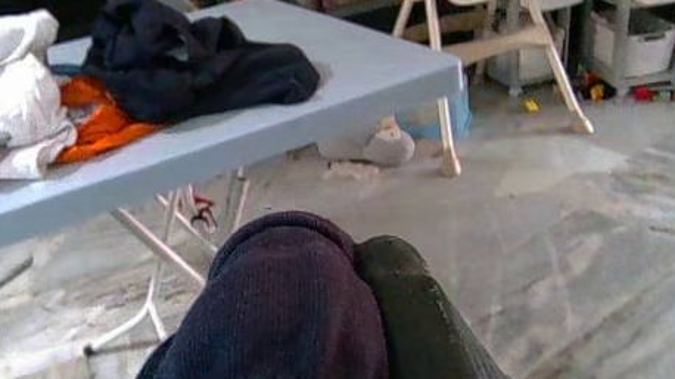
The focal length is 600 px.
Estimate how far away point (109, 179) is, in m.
0.68
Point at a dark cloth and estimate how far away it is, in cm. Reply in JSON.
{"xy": [171, 70], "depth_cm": 75.3}
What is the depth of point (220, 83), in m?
0.79
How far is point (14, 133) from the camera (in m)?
0.71
